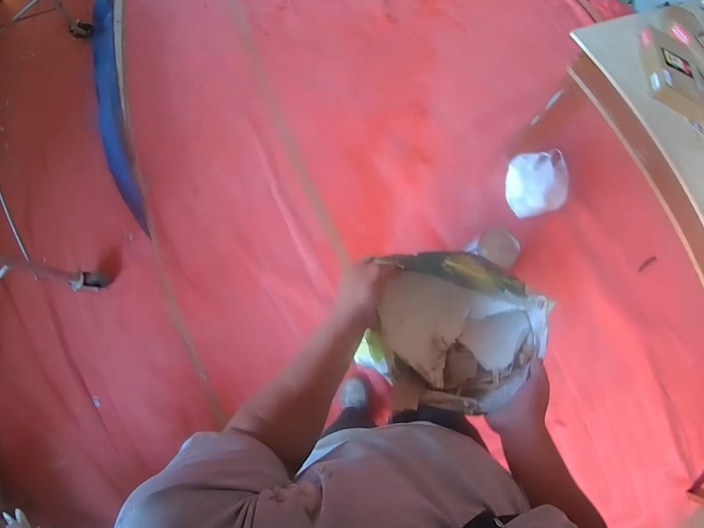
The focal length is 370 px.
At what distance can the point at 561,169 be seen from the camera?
133.5 cm

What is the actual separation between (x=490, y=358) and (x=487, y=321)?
0.068m

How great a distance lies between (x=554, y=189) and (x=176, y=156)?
1681 millimetres

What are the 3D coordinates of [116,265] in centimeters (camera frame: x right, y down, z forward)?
(-106.6, 2.1, 142.8)

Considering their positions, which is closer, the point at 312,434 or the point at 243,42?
the point at 312,434

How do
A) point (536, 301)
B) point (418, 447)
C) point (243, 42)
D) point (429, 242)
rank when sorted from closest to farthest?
point (418, 447) < point (536, 301) < point (429, 242) < point (243, 42)

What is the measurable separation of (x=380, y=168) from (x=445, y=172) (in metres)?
0.263

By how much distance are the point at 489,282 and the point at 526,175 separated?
0.984m

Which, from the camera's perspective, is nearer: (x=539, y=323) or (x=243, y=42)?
(x=539, y=323)

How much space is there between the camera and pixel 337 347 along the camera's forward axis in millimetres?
465

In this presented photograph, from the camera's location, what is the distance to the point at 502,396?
489 millimetres

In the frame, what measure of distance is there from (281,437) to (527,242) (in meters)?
1.289

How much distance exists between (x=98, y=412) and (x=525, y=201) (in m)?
2.134

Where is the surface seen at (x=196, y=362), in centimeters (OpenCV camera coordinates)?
(-63.3, 39.5, 136.8)

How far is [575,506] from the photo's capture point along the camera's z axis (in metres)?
0.346

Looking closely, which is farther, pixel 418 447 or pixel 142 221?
pixel 142 221

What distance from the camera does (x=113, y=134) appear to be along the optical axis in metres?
1.481

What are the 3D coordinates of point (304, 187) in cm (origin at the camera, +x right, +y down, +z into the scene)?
(-19.4, -30.2, 145.7)

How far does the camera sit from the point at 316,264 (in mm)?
1402

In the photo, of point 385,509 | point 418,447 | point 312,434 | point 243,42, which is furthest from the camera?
point 243,42

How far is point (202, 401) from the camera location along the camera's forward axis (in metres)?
1.310

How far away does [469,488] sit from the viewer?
0.300m

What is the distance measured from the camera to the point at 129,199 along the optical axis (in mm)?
1474
